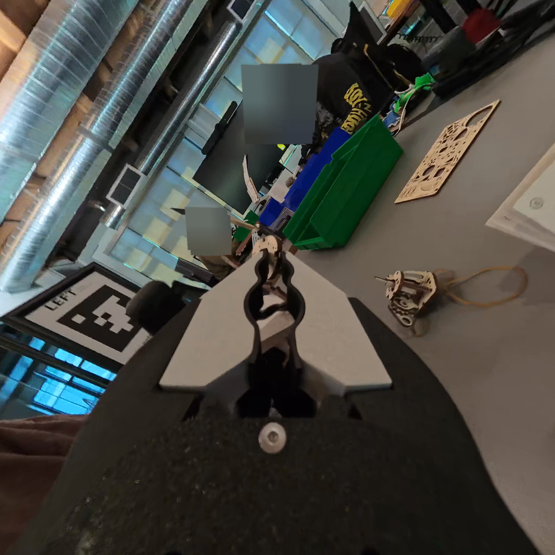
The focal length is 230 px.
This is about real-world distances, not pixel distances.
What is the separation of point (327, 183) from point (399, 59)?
1.039 metres

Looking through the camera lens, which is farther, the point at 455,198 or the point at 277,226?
the point at 277,226

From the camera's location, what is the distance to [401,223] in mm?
381

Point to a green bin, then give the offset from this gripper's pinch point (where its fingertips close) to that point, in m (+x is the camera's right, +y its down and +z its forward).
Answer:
(345,192), offset (0.145, -0.165, 0.341)

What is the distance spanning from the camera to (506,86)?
0.351 m

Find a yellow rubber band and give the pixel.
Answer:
(488, 288)

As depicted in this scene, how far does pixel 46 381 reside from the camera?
3932 mm

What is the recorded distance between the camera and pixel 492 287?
0.207 m

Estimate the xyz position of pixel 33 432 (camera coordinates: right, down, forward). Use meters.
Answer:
(-0.305, 0.195, 0.292)

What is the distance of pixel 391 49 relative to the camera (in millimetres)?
1161

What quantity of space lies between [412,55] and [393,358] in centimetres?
174.9

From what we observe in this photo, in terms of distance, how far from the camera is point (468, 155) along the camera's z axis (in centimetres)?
33.5

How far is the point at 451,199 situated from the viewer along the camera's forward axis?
1.031 feet

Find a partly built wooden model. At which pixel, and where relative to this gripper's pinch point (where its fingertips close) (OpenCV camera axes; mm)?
(408, 291), offset (142, 30, 99)

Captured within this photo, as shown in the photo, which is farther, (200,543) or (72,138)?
(72,138)

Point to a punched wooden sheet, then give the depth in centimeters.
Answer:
(444, 153), 38.3 centimeters

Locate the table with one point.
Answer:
[450, 390]

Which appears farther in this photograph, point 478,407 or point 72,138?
point 72,138

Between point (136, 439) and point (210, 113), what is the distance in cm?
569.0

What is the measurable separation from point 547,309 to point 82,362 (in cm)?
479.0

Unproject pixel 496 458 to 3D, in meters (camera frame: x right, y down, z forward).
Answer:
(0.140, 0.115, 0.148)

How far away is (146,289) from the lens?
9.13 inches
